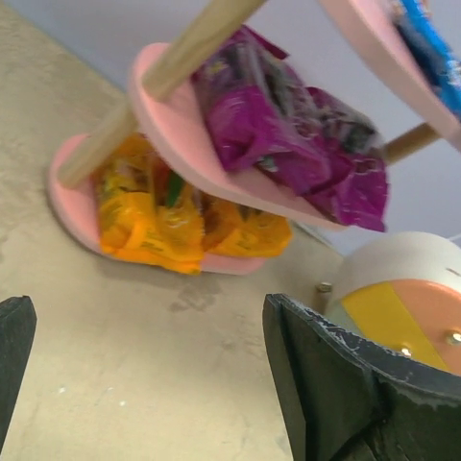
**How far in the gripper's pointing direction does the blue packet located at (460, 84) lie beyond the fingertips, in inches?**
9.9 inches

**is the gripper right of the blue packet located at (460, 84)**
no

**How far in front of the end effector tip, along its axis, is the wooden post located at (175, 66), in inches?**
9.9 inches

**How far do the fingertips need to slide left or right to match up with the wooden post located at (175, 66), in inches?**
0.4 inches to the right

